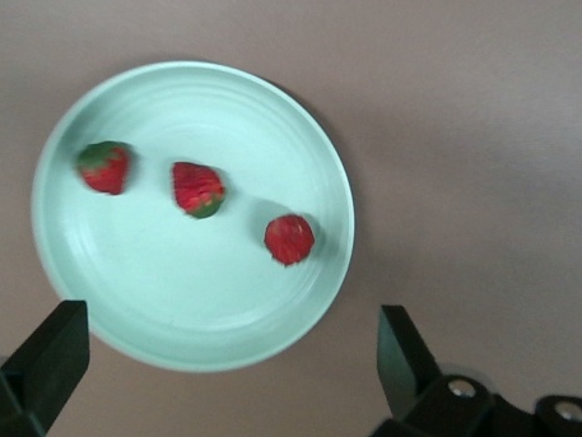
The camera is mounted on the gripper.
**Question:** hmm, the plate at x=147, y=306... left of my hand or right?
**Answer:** left

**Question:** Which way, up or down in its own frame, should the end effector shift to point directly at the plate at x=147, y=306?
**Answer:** down

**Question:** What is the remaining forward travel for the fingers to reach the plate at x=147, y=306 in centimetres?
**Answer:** 16.7 centimeters

